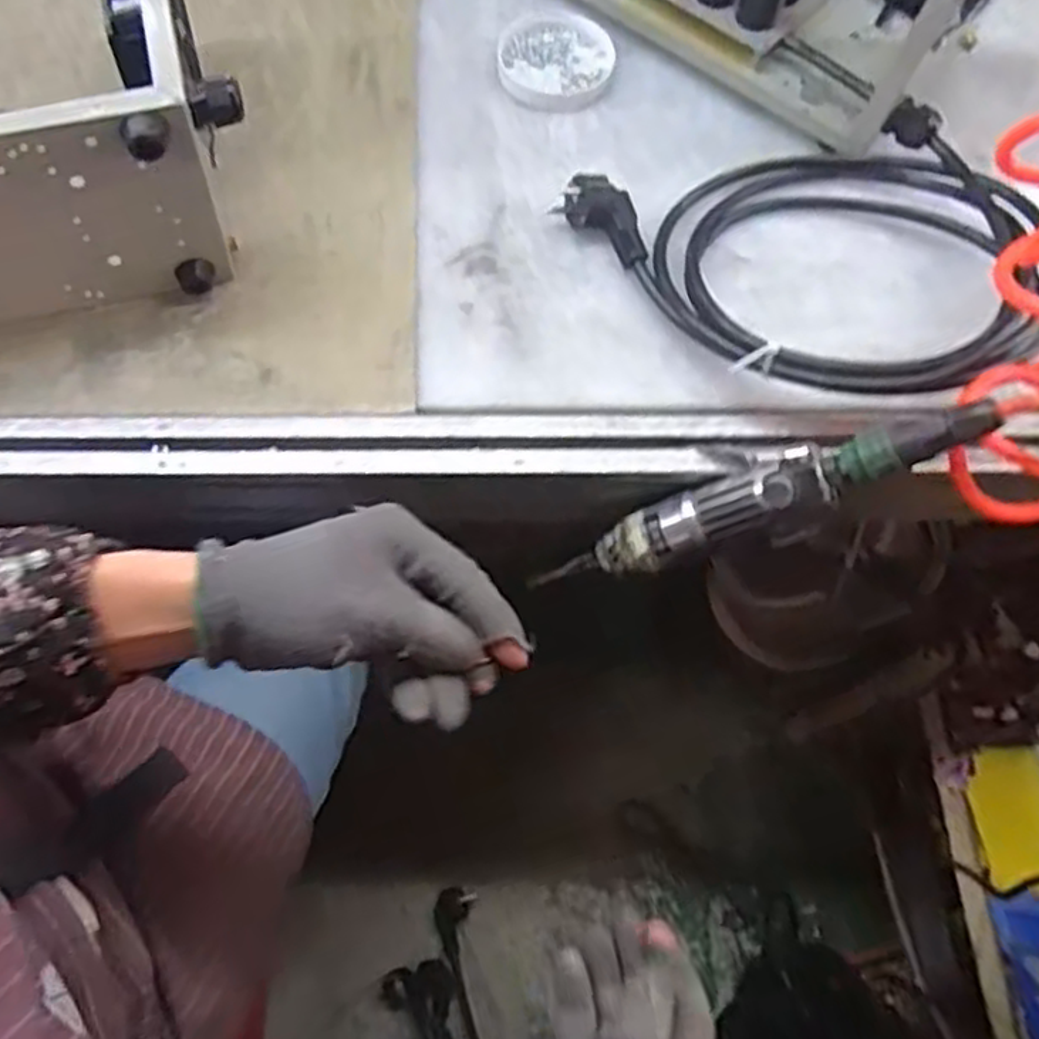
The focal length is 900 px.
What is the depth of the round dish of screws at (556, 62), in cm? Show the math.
Endpoints: (496, 62), (617, 62)
True size ≈ 9.3 cm
Size in the image = 617 − 496 = 121 px
Distance = focal length × true size / size in the image = 900 × 9.3 / 121 = 69.2 cm
